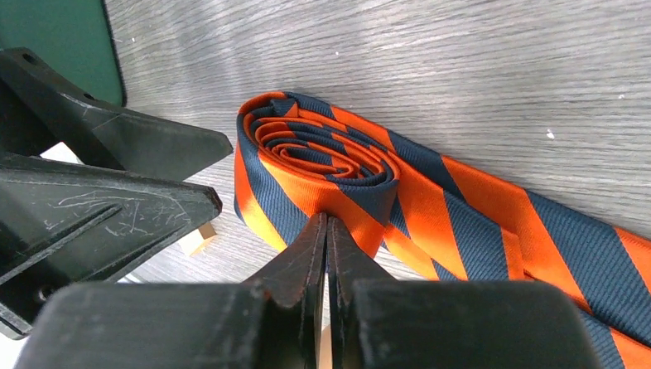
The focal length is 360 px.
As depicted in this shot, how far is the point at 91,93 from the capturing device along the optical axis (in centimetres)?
31.7

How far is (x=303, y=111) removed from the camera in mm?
185

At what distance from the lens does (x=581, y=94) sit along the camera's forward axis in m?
0.114

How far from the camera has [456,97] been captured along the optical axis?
0.141m

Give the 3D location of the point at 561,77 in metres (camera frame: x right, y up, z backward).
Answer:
(0.078, 0.036, -0.116)

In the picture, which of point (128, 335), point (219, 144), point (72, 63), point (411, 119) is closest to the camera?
point (128, 335)

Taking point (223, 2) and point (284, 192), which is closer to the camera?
point (284, 192)

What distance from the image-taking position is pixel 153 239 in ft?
0.480

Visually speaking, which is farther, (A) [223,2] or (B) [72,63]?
(B) [72,63]

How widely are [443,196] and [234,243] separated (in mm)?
200

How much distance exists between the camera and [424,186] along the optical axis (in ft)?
0.487

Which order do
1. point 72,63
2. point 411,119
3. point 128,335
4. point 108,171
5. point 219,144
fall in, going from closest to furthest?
point 128,335, point 108,171, point 411,119, point 219,144, point 72,63

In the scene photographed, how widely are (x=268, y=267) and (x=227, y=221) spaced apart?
0.212 m

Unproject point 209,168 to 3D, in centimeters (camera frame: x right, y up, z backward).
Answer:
(-9.1, 1.2, -28.4)

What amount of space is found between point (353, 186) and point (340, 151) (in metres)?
0.033

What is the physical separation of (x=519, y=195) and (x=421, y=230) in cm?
4.0

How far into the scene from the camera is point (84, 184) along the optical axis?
13.0 cm

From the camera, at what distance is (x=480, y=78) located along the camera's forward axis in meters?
0.133

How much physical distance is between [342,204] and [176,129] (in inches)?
4.65

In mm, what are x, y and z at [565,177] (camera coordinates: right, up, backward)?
(85, 2, -125)

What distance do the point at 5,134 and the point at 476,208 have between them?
0.703 ft

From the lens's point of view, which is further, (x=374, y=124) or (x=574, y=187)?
(x=374, y=124)

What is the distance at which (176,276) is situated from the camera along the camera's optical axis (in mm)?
409
